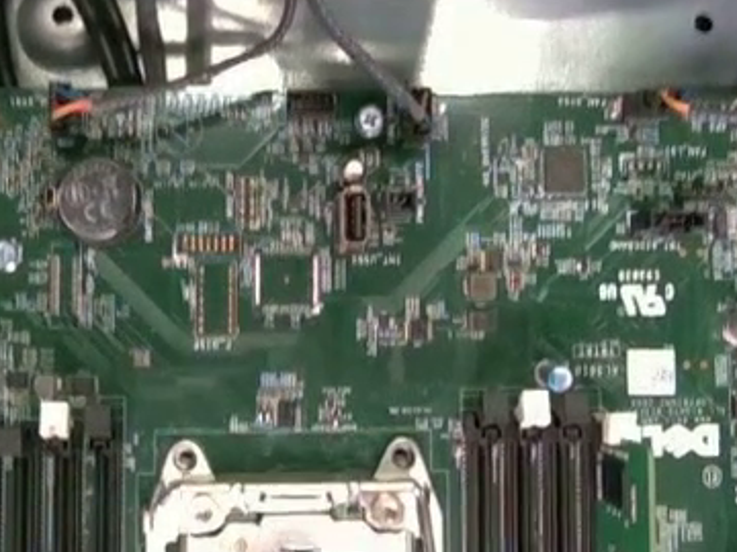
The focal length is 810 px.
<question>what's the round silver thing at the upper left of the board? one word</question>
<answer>Battery</answer>
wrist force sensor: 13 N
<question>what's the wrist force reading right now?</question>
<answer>The wrist force sensor reads 13 N.</answer>
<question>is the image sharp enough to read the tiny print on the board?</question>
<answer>No, it's a bit blurry and most of the tiny print can't be read.</answer>
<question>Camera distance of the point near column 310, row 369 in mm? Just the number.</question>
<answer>210</answer>
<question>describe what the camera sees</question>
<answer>A top-down view of a green Dell motherboard with a coin cell battery, a metal CPU socket at the bottom, black memory slots on both sides of it, and cables along the top edge.</answer>
